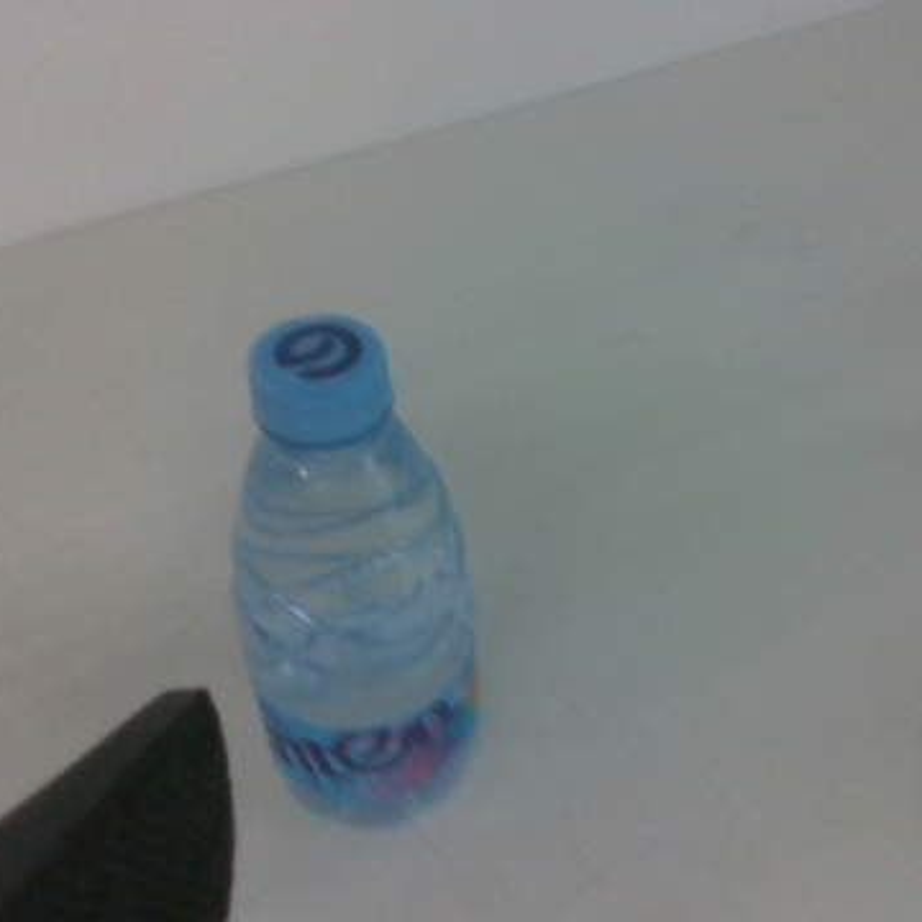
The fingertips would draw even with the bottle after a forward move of 0.164 m.
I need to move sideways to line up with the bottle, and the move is 0.057 m left.
